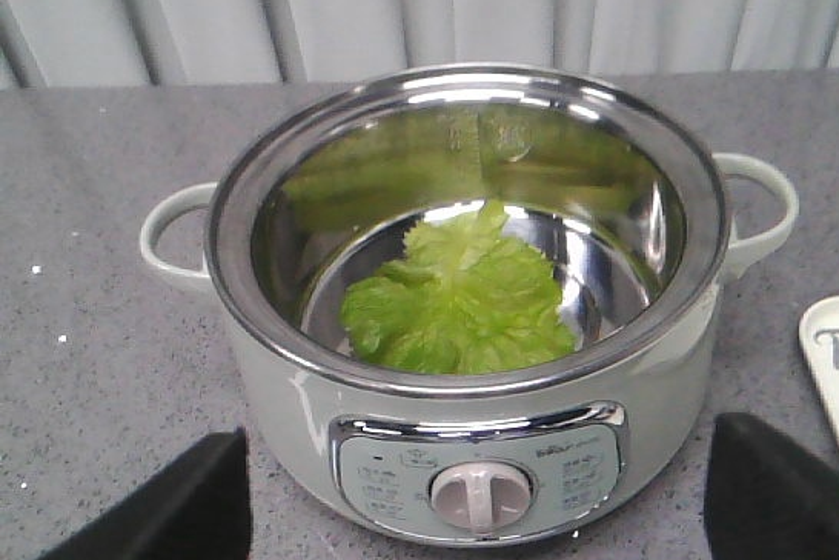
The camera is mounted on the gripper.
The left-right offset of the steel pot located at (478,476) with respect to the end effector is 5 millimeters right.
Counting only the direction the gripper points, the steel pot located at (478,476) is ahead of the jaw tips by 135 millimeters.
The gap between the jaw tips and the lettuce leaf located at (463,303) is about 272 millimeters.
